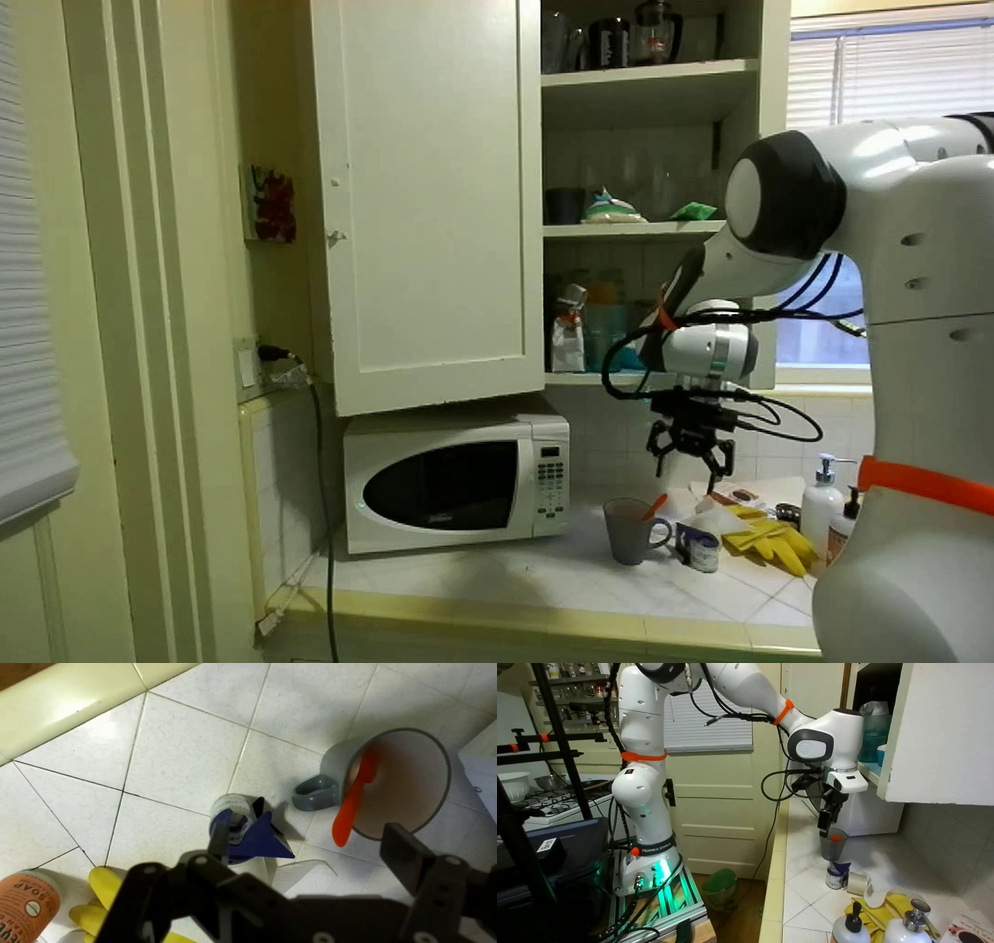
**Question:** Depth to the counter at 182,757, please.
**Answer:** about 30.6 cm

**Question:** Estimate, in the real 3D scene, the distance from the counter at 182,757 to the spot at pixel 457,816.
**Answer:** about 35.7 cm

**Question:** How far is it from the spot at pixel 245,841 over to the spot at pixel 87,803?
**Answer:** about 17.7 cm

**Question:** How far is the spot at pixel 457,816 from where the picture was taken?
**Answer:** about 37.3 cm

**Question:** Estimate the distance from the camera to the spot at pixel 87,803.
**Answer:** about 30.8 cm

